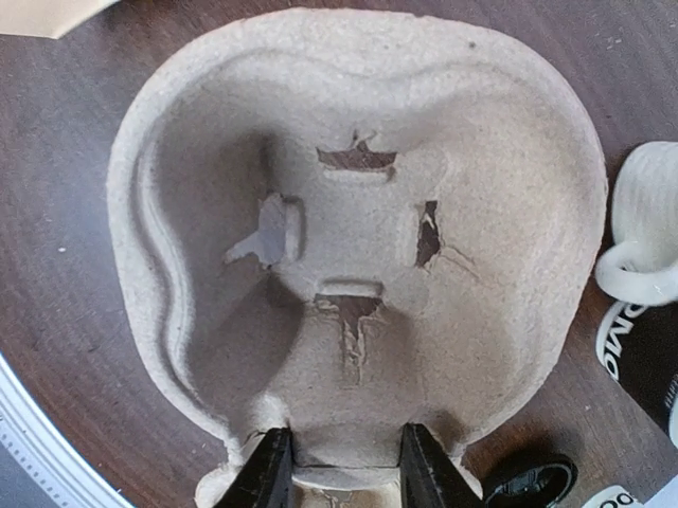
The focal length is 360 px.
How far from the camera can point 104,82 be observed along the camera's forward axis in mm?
181

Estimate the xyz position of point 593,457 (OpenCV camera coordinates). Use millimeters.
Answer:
(222, 183, 229)

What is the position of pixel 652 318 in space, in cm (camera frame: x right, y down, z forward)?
(18.8, 4.0, 16.1)

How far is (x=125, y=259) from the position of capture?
67 mm

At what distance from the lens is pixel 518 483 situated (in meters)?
0.23

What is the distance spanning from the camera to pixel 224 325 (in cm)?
9.3

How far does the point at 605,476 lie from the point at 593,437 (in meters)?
0.07

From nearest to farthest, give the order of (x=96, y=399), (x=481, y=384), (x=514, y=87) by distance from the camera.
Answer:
(x=514, y=87) → (x=481, y=384) → (x=96, y=399)

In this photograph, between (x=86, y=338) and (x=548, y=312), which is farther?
(x=86, y=338)

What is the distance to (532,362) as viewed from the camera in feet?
0.26

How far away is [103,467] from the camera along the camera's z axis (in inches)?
9.17

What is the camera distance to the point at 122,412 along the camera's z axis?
221 mm

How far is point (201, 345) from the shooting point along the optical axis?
0.274 feet

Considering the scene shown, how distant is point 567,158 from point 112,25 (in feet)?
0.87

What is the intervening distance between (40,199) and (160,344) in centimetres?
22.1

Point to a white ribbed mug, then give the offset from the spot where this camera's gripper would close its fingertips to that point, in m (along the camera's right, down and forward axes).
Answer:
[646, 206], offset (0.175, -0.081, 0.065)

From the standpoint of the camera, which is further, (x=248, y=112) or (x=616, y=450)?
(x=616, y=450)

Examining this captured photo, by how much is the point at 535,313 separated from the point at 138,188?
92 mm
